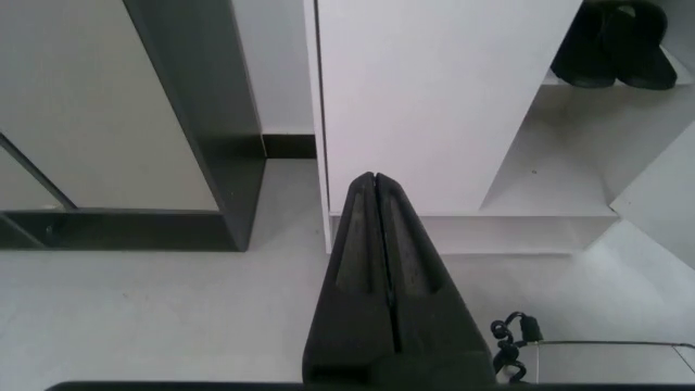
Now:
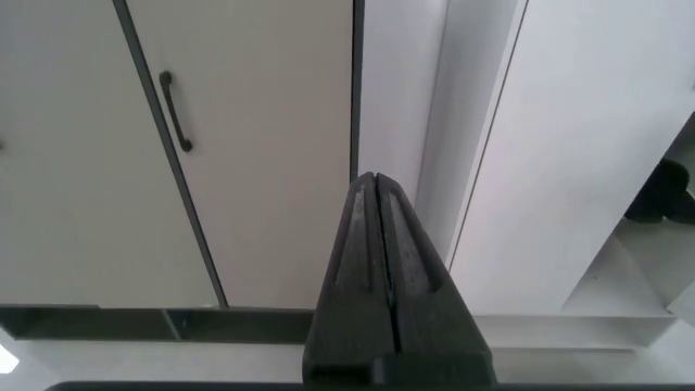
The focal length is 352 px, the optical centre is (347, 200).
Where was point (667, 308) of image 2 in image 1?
[610, 206]
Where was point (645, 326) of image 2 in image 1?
[586, 228]
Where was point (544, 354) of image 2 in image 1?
[465, 260]
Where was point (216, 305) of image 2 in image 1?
[60, 206]
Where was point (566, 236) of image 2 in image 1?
[469, 108]
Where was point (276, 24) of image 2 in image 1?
out of view
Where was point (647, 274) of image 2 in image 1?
[597, 166]
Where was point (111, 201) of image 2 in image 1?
out of view
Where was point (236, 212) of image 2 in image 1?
[7, 81]
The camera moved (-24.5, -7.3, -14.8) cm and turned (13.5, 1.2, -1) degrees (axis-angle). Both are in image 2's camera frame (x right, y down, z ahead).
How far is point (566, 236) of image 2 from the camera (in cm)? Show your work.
Same point in image 1: (469, 108)
Lens distortion: small
Corrected for the turn = (469, 108) rotated by (-13.5, -1.2, 1) degrees = (458, 195)
Parallax in x = 458 - 566 = -108 px
Pixels from centre = 458 - 347 = 111 px
Depth = (focal length * move right - pixels from centre * move ahead) / parallax = (352 * (-24.5) - 111 * (-14.8)) / (-108) = (-8624 - (-1642.8)) / (-108) = -6981.2 / (-108) = 64.6 cm
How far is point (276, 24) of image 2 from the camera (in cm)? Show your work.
Same point in image 1: out of view, so can't triangulate
Depth: about 42.7 cm
